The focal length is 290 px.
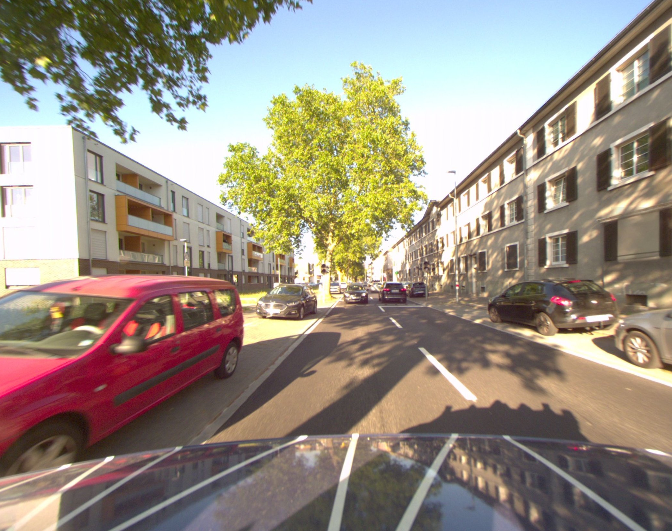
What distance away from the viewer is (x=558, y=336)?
7.78 meters

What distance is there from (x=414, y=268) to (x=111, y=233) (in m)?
40.0

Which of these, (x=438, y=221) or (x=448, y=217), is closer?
(x=448, y=217)

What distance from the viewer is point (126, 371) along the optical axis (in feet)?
8.46

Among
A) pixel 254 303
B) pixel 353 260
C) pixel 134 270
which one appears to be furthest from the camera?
pixel 353 260

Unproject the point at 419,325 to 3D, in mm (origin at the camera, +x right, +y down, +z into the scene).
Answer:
(3167, 2254, 10691)

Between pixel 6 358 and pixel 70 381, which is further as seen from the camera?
pixel 6 358

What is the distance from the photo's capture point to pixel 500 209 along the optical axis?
772 inches

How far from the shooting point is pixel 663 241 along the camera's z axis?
854cm

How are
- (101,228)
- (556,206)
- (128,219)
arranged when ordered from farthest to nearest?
(128,219) > (101,228) > (556,206)

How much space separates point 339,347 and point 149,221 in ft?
91.1

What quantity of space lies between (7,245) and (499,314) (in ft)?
105

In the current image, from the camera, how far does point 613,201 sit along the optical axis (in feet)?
34.7

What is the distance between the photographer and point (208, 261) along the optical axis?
40.7 m

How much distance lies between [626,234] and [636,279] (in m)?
1.69

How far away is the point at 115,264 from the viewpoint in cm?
2561

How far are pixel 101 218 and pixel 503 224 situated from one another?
98.6ft

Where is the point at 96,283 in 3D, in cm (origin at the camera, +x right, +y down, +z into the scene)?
(-1816, 149, 2378)

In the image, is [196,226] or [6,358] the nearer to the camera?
[6,358]

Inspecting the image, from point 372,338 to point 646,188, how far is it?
34.2 ft

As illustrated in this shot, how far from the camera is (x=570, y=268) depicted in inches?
497

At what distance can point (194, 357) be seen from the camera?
3.80 meters

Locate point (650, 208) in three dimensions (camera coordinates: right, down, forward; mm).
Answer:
(10387, -1878, 9124)
